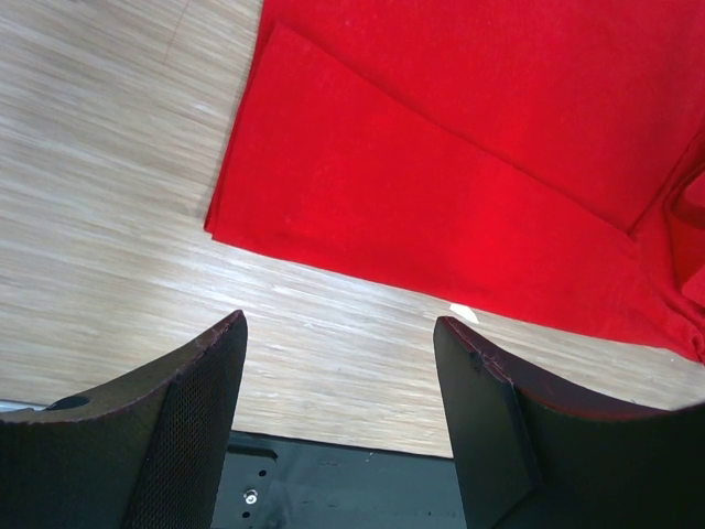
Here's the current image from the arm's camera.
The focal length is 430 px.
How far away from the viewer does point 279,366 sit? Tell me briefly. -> I'd say 33.0 centimeters.
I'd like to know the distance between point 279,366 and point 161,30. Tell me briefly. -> About 23.4 centimeters, straight-line.
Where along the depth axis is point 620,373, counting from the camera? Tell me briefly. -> Looks like 46.7 centimeters.
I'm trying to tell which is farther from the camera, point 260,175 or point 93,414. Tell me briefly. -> Point 260,175, by depth.
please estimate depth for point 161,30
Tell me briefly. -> 24.5 centimeters, roughly.
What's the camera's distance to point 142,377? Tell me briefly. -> The camera is 8.8 centimeters from point 142,377.
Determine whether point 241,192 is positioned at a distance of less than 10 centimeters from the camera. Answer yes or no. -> no
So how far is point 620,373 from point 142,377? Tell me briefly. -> Approximately 51.4 centimeters.
